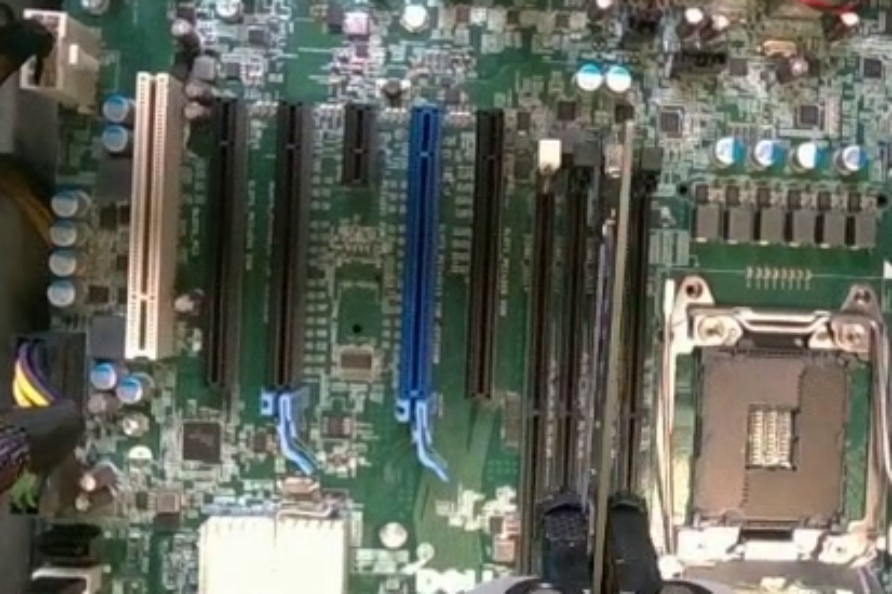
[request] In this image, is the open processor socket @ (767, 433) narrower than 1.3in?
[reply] Nope
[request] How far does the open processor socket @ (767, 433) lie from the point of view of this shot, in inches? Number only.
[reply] 11.0
